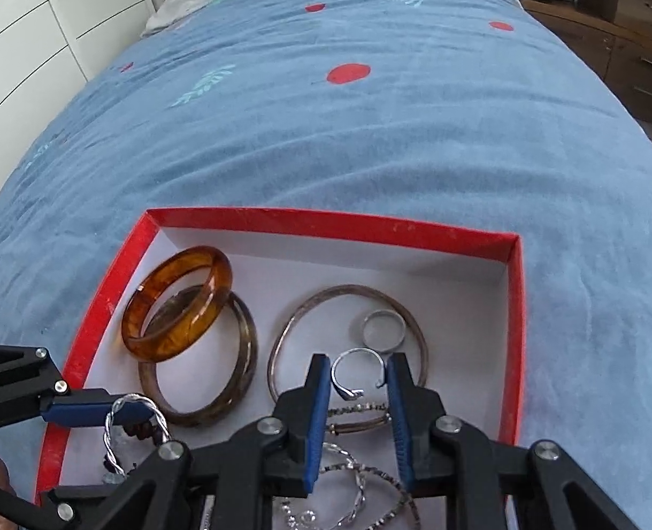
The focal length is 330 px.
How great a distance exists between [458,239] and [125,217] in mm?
246

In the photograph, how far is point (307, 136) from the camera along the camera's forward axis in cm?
22.7

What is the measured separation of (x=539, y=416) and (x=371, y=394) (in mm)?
71

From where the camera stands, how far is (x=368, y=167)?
0.196 metres

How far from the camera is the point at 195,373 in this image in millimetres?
150

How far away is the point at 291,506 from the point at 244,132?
263 millimetres

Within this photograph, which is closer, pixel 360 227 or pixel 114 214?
pixel 360 227

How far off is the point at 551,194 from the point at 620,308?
78 millimetres

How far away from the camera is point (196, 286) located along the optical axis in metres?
0.171

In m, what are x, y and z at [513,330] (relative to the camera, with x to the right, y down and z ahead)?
(0.063, 0.022, 0.097)

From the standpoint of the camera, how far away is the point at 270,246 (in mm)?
170

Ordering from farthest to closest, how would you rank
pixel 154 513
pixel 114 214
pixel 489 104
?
1. pixel 114 214
2. pixel 489 104
3. pixel 154 513

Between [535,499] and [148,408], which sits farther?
[148,408]

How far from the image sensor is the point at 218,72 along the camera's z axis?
37.9cm

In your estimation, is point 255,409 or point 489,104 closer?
point 255,409

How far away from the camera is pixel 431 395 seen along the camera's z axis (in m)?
0.089

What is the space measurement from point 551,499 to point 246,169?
240mm

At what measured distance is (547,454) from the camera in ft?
0.182

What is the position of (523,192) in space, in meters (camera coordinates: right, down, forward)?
(0.111, -0.043, 0.160)

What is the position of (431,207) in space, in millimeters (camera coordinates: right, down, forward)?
(56, -31, 169)

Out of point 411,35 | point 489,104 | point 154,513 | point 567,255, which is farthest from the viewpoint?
point 411,35

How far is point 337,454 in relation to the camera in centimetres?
11.6

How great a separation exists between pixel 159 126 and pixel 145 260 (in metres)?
0.220
